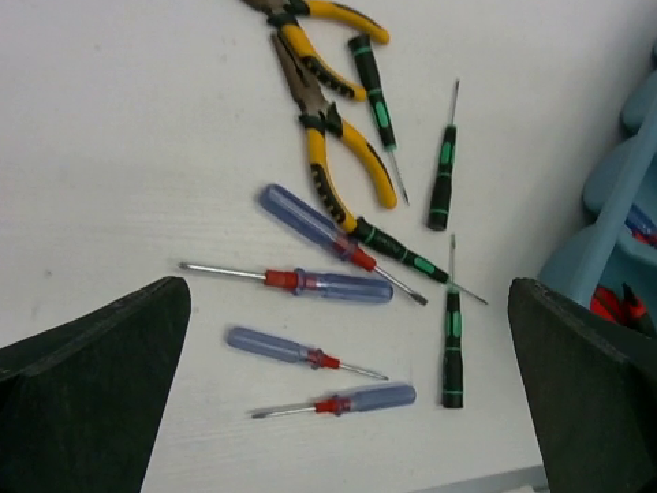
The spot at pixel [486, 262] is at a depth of four hundred seventy-four millimetres.
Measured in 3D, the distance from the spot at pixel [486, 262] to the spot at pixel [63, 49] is three hundred sixty-seven millimetres.
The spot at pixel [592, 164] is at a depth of five hundred forty-six millimetres.
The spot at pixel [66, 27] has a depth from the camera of three hundred fifty-six millimetres.
